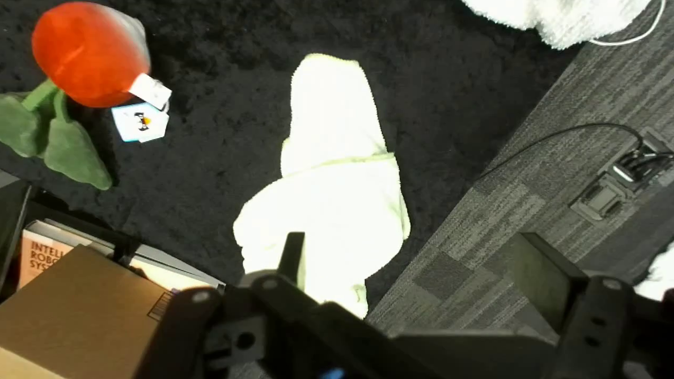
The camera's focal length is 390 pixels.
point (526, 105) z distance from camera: 33.4 cm
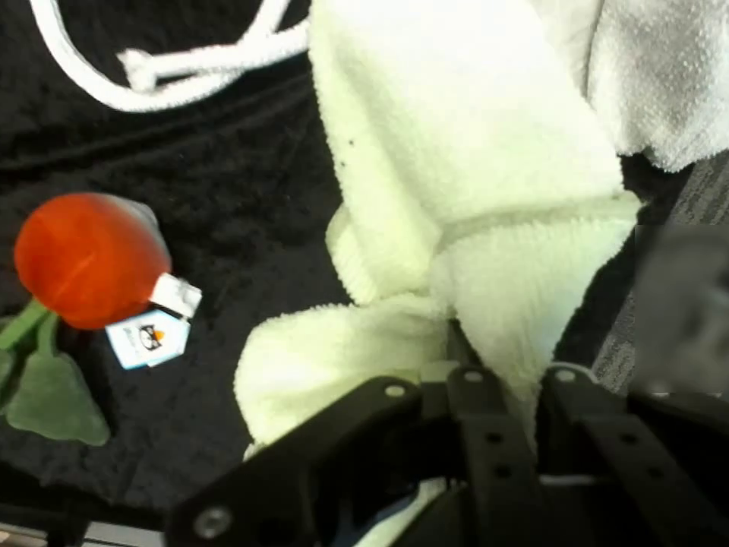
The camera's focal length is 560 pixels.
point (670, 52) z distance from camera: 29.9 cm
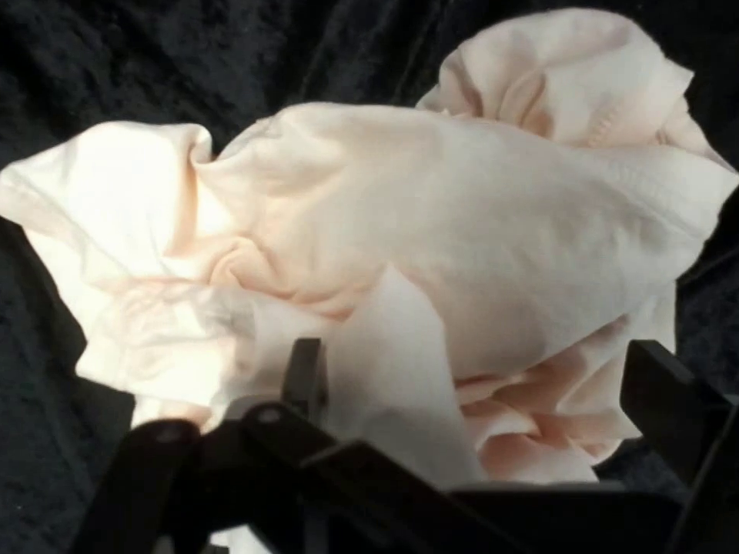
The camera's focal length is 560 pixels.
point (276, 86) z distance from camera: 21.4 cm
